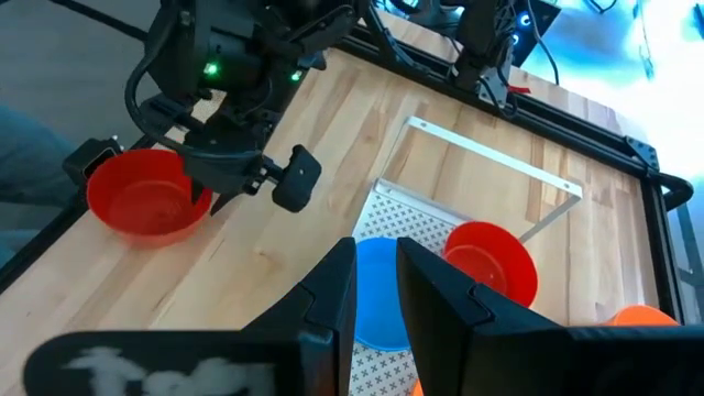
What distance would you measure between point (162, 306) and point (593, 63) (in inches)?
127.50

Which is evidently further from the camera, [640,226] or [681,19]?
[681,19]

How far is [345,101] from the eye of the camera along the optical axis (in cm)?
59.2

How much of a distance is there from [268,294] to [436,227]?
237mm

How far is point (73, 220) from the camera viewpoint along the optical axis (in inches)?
15.41

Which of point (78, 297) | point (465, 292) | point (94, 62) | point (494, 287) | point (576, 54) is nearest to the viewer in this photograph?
point (465, 292)

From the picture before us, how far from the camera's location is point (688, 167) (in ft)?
7.152

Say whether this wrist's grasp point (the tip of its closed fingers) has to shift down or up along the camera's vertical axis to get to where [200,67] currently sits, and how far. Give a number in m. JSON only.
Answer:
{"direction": "up", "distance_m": 0.110}

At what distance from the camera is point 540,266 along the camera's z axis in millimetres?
493

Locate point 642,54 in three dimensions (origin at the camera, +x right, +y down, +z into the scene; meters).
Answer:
(2.405, -1.168, 2.909)

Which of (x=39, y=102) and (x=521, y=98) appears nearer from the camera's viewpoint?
(x=521, y=98)

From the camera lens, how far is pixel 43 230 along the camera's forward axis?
1.241ft

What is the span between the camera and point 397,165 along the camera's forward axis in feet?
1.770

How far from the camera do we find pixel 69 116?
144.1 centimetres

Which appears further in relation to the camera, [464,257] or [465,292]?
[464,257]

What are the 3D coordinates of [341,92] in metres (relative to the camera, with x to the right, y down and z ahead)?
(-0.014, -0.174, 0.602)

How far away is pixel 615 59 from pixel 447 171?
3.093 meters

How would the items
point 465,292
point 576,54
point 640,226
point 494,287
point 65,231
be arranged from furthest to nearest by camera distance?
1. point 576,54
2. point 640,226
3. point 494,287
4. point 65,231
5. point 465,292

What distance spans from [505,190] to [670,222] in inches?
11.03

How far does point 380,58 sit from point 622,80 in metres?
2.810

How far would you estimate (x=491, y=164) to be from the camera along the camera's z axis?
1.909 feet

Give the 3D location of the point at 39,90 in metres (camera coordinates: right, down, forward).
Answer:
(-1.300, -0.443, 1.483)

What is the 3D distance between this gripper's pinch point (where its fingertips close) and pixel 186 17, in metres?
0.228

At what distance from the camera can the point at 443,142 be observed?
58.7 cm

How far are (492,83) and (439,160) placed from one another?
194 millimetres

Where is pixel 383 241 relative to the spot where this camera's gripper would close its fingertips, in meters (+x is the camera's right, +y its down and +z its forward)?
(0.027, 0.032, 0.296)

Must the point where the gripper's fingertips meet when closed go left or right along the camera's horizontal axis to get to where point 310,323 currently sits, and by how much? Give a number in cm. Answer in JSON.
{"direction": "left", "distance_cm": 1.7}
